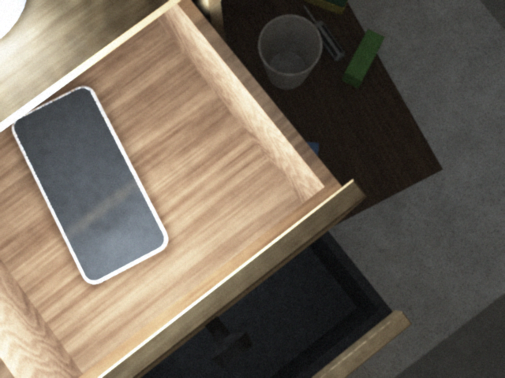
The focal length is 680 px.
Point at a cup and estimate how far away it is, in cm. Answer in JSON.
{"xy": [289, 50], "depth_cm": 103.9}
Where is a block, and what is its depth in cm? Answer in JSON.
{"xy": [363, 58], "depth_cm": 100.5}
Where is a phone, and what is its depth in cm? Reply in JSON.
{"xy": [90, 185], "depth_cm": 51.0}
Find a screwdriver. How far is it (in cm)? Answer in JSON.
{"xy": [327, 38], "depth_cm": 103.0}
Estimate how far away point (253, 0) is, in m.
1.04
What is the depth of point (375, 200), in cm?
101.2
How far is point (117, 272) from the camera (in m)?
0.50
